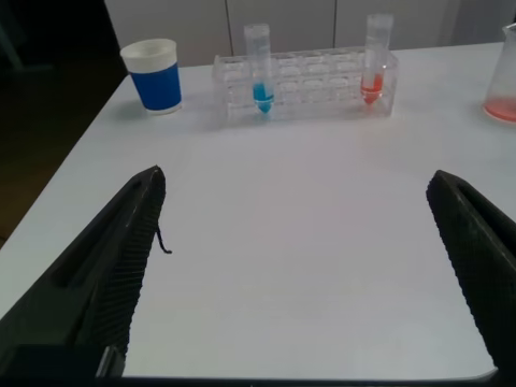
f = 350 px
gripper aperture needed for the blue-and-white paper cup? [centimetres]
Roughly 6.3 centimeters.
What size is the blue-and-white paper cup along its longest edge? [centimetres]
My estimate is 10.9 centimeters.
